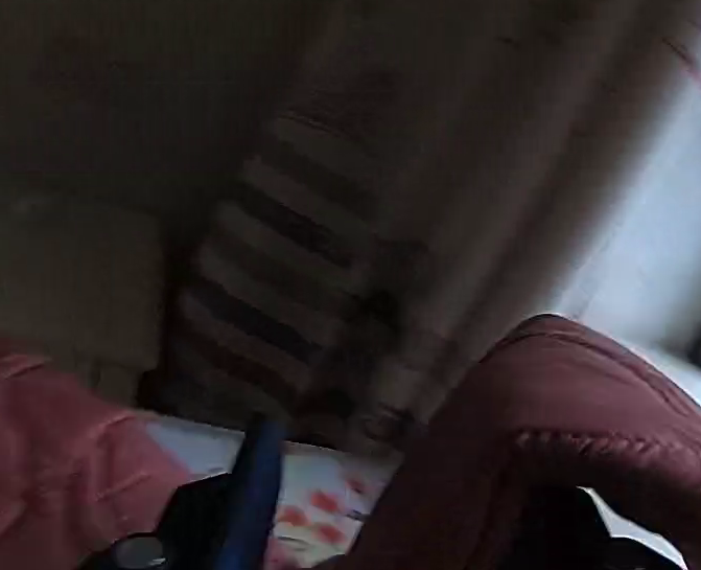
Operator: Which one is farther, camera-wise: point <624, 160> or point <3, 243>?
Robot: point <3, 243>
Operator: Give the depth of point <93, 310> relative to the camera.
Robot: approx. 73.3 cm
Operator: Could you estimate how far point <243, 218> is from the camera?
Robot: approx. 75.2 cm
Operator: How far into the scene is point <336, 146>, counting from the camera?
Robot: approx. 70.7 cm
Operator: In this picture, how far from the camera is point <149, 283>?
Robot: approx. 84.6 cm
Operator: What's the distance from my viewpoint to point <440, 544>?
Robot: approx. 8.8 cm
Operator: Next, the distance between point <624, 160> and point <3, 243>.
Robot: approx. 75.5 cm
